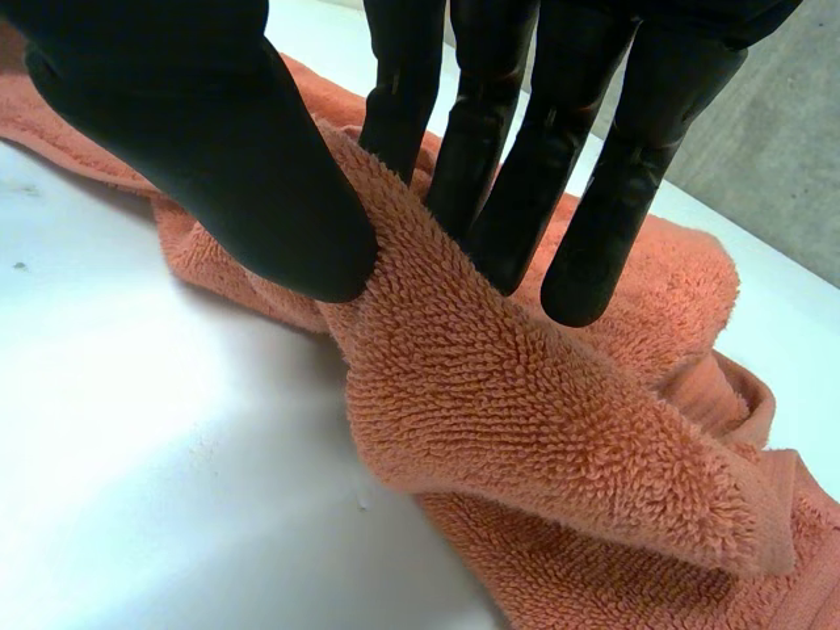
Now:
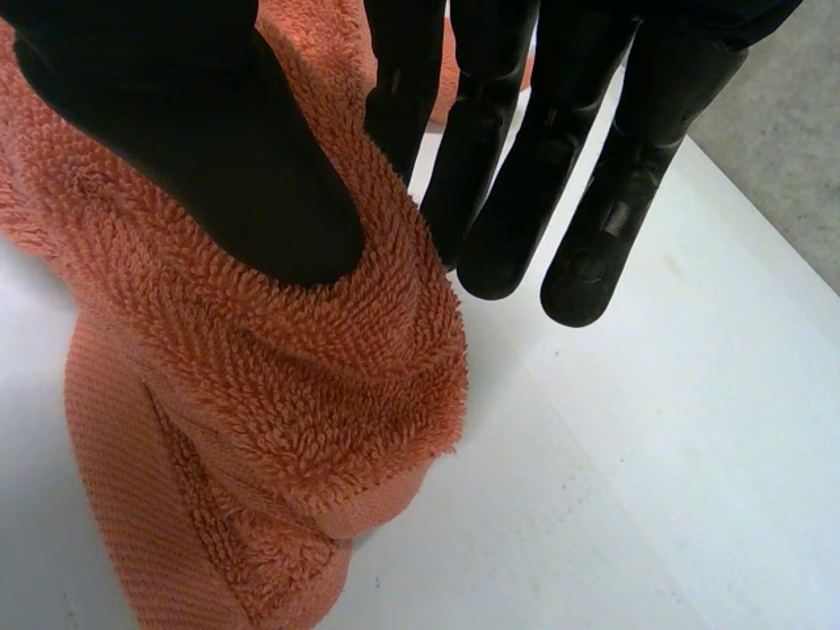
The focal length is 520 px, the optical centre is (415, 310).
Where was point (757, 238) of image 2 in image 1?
[821, 302]
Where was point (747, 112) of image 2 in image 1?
[770, 180]
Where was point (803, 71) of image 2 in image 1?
[817, 134]
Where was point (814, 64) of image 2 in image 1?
[826, 126]
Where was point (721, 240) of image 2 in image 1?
[782, 314]
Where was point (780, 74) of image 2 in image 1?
[793, 140]
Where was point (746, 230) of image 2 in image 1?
[805, 296]
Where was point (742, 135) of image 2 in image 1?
[772, 202]
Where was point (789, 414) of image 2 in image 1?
out of view
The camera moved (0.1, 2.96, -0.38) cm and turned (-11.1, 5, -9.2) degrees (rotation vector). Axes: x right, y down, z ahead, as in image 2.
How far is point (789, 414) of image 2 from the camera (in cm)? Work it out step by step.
Match in image 1: out of view, so can't triangulate
Depth ≈ 43.4 cm
